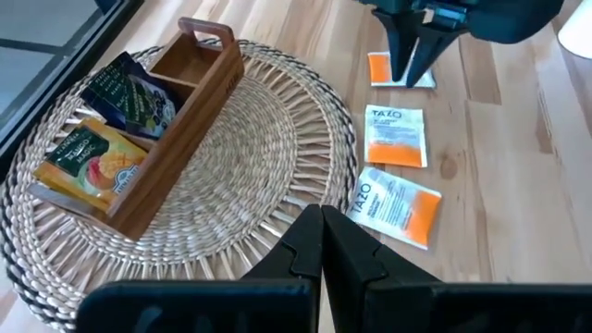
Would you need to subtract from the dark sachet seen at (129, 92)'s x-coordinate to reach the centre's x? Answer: no
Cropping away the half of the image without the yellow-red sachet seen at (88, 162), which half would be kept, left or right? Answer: left
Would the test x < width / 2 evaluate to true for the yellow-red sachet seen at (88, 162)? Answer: yes
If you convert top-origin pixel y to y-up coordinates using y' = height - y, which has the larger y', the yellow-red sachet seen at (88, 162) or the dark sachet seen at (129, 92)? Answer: the dark sachet
